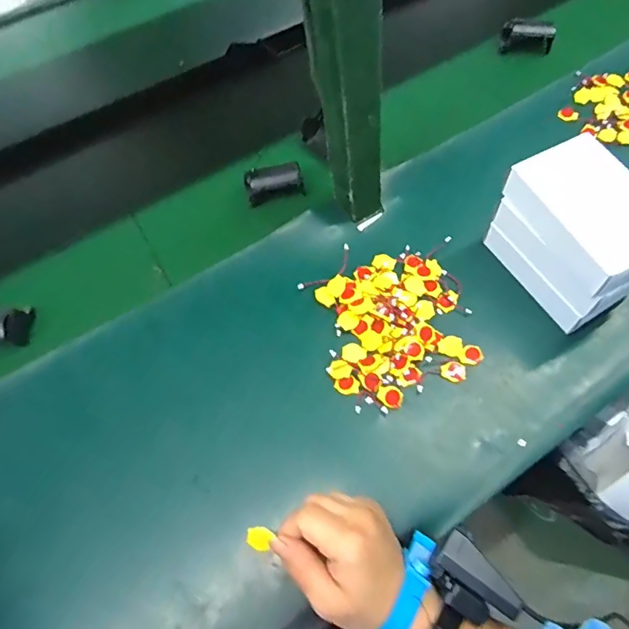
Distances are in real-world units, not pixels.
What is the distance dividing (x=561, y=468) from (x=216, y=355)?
0.431 meters

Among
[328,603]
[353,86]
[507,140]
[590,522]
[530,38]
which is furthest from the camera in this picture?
[530,38]

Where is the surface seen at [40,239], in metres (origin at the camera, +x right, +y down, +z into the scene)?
(-0.380, -0.107, 0.714)

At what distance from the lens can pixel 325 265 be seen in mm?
537

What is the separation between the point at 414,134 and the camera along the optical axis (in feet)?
2.250

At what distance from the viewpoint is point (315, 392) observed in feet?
1.631

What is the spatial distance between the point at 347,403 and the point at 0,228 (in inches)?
20.87

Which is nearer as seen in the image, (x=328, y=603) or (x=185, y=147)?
(x=328, y=603)

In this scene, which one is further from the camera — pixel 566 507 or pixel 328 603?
pixel 566 507

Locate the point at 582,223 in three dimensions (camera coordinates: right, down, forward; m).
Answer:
(0.239, -0.081, 0.408)

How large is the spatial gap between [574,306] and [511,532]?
2.636 ft

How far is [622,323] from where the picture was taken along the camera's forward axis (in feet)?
1.598

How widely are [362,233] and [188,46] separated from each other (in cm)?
62.8

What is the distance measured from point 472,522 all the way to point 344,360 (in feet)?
2.734

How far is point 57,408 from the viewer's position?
527 mm

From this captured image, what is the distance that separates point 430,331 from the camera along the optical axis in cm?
48.9

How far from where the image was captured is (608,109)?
607 mm

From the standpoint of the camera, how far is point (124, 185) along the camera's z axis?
73.9cm

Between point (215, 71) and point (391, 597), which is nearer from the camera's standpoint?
point (391, 597)

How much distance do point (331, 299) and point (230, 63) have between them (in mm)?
448

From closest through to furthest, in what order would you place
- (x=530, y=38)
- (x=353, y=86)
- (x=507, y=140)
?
(x=353, y=86)
(x=507, y=140)
(x=530, y=38)

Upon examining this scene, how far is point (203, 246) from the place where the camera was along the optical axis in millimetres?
642

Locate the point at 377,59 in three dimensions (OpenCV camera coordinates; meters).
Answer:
(0.053, -0.213, 0.391)
